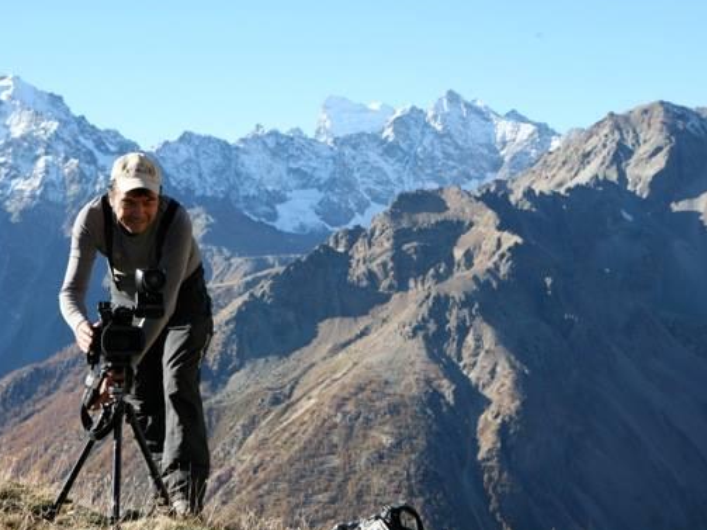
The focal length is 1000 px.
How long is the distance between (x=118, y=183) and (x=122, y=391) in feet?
5.80

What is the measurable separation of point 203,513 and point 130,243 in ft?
7.85

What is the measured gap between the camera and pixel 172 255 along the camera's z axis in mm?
8352

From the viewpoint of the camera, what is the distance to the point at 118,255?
862cm

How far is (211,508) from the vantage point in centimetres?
901

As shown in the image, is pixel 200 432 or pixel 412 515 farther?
pixel 200 432

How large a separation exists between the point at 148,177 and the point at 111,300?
150 centimetres

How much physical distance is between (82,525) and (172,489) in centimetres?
155

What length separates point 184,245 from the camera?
27.8 feet

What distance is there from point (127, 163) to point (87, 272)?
1120 mm

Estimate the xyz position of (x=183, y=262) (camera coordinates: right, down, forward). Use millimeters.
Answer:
(-1444, -24, 8416)

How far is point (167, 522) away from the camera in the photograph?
7384mm

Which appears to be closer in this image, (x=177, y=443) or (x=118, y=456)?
(x=118, y=456)

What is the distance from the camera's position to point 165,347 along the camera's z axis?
9299mm

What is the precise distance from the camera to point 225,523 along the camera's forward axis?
8568mm

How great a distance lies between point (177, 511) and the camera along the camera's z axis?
828 centimetres

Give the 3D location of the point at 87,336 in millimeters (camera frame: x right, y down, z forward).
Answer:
(-2027, 547, 7541)

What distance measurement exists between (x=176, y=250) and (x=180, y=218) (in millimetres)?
339

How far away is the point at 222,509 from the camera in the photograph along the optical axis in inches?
382

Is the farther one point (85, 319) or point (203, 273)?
point (203, 273)

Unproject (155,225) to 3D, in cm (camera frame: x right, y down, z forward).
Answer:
(-170, -34, 850)
